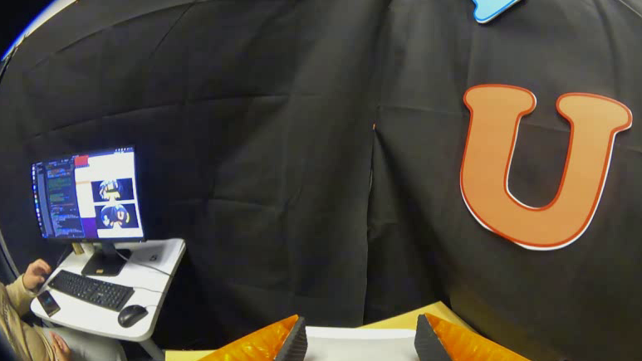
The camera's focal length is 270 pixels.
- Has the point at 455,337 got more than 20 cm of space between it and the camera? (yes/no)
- no
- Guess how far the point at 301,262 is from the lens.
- 80.6 cm
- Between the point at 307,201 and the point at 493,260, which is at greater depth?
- the point at 307,201
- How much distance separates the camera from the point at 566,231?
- 25.2 cm
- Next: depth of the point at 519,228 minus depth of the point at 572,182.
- 8.1 cm
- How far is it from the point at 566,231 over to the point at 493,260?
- 15.5 cm
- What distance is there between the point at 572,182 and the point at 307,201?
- 63.6 cm
